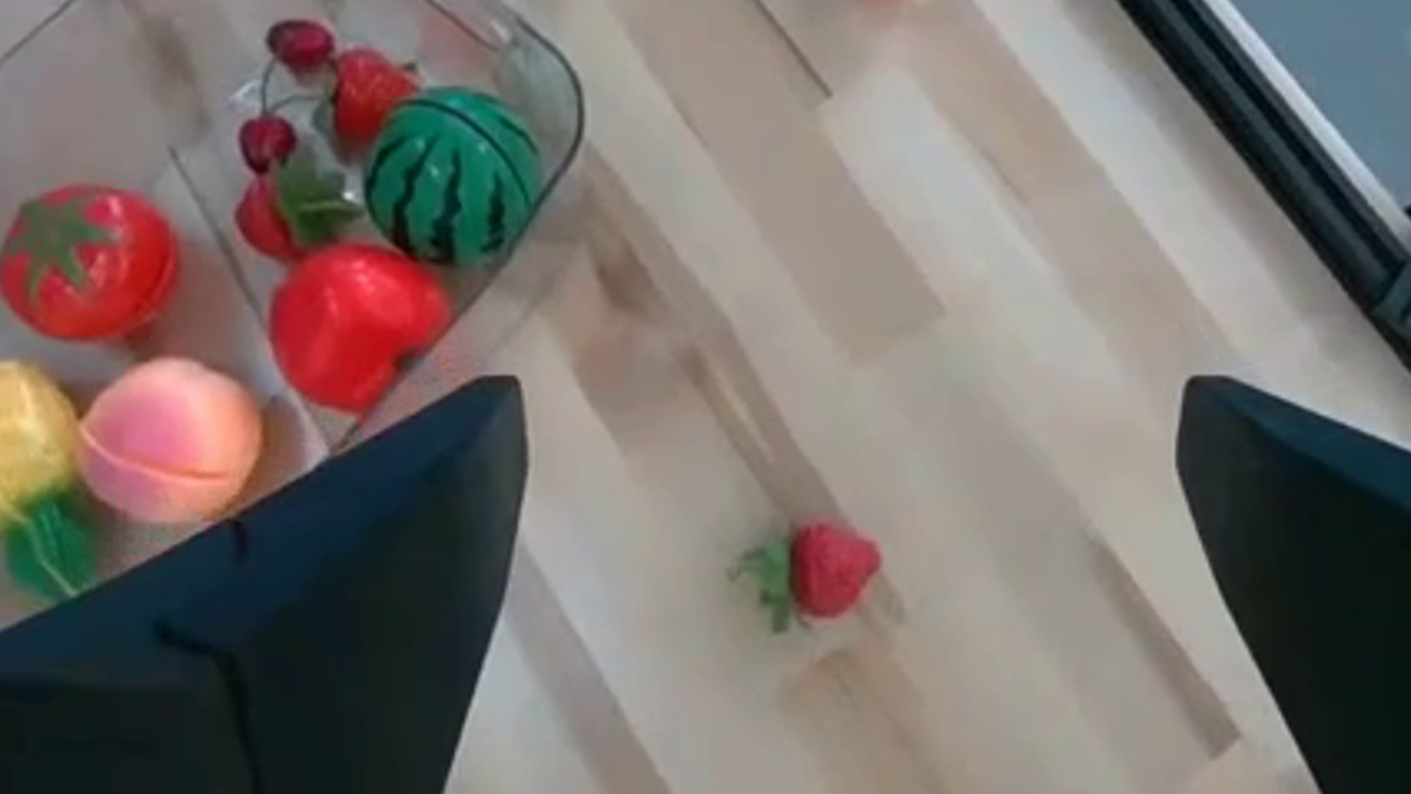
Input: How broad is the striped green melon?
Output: To grasp the striped green melon, the gripper must open about 5.4 cm.
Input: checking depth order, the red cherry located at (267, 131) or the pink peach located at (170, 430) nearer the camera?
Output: Comparing the red cherry located at (267, 131) with the pink peach located at (170, 430), the nearer to the camera is the pink peach.
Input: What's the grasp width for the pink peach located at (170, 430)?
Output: The pink peach located at (170, 430) measures 5.2 cm across.
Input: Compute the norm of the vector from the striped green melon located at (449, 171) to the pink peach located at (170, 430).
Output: Between the striped green melon located at (449, 171) and the pink peach located at (170, 430), the distance is 12.1 cm.
